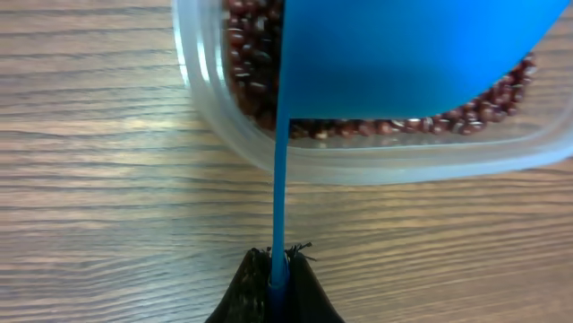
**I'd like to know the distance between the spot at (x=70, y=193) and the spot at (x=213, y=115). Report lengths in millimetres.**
80 millimetres

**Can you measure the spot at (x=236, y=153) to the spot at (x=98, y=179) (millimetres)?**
70 millimetres

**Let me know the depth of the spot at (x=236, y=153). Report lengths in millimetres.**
156 millimetres

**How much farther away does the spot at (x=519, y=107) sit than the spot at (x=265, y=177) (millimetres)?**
26 millimetres

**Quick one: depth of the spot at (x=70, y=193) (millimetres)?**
142 millimetres

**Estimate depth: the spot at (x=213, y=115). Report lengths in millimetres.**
151 millimetres

